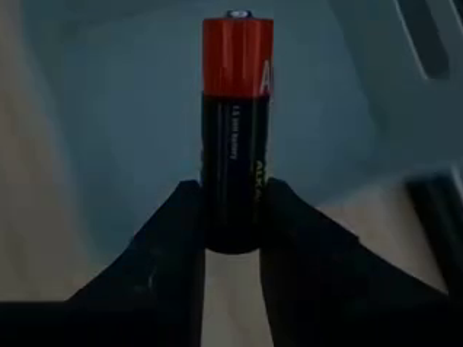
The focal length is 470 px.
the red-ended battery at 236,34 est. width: 1.3 cm.
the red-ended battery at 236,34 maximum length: 4.8 cm.
